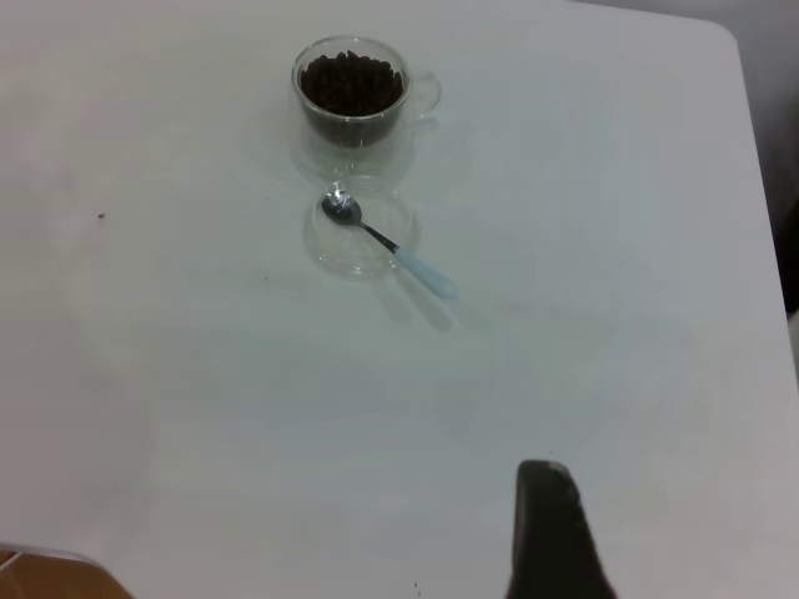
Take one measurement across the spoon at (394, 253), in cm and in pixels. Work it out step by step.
True size ≈ 12.5 cm
Opposite edges: (325, 194), (446, 297)
Apparent size = √((446 − 325)² + (297 − 194)²) = 159 px
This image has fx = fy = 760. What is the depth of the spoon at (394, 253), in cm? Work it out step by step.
Distance = focal length × true size / apparent size = 760 × 12.5 / 159 = 59.7 cm
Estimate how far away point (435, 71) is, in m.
0.666
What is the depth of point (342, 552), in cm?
44.6
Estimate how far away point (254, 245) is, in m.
0.559
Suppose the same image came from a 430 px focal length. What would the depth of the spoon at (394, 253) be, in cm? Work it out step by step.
Distance = focal length × true size / apparent size = 430 × 12.5 / 159 = 33.8 cm
